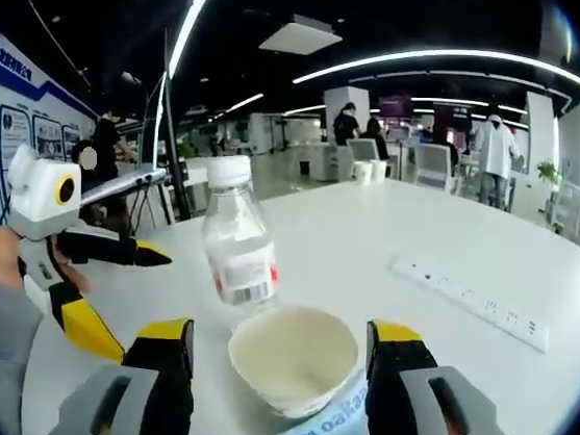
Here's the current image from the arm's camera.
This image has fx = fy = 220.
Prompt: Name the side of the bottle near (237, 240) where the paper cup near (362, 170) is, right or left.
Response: right

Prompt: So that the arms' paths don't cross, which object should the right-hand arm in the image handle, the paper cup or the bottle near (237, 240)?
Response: the paper cup

